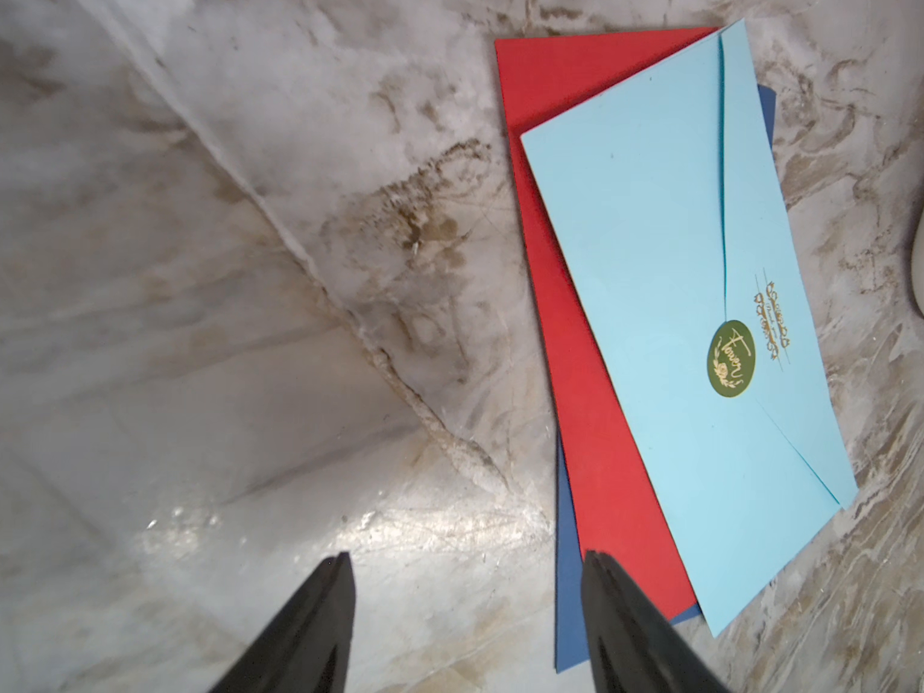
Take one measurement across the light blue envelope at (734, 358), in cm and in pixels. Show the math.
Real size ≈ 23.1 cm
Edge pixels: (630, 78), (804, 545)
Size in the image = √((804 - 630)² + (545 - 78)²) = 498 px
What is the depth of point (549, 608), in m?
0.157
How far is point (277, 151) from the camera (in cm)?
11.1
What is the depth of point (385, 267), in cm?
12.4
